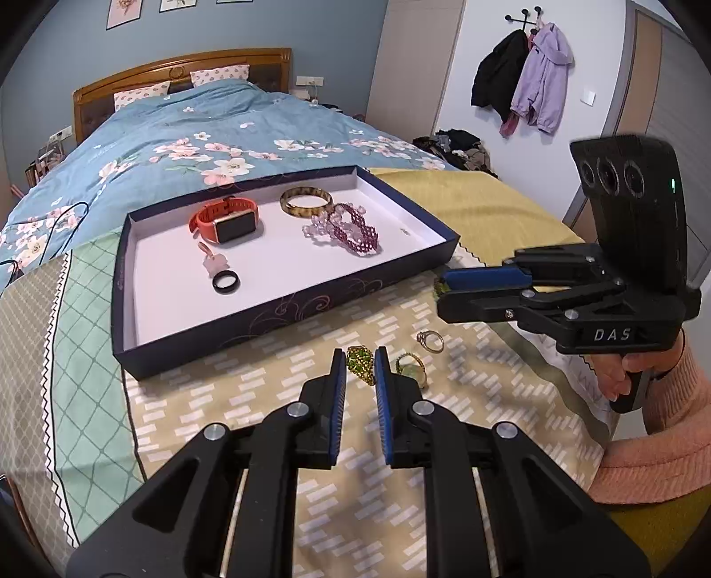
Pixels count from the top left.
The camera sees point [347, 301] at a depth of twenty-one centimetres.
The camera sees point [415, 59] at a depth of one hundred sixty-two centimetres.
The camera sees point [244, 357] at a depth of sixteen centimetres.
The camera sees point [320, 399] at a depth of nine centimetres.
The camera sees point [239, 335] at a depth of sixteen centimetres.
The camera sees point [484, 356] at a depth of nineteen centimetres.
The range from the camera to point [140, 394] is twelve centimetres.
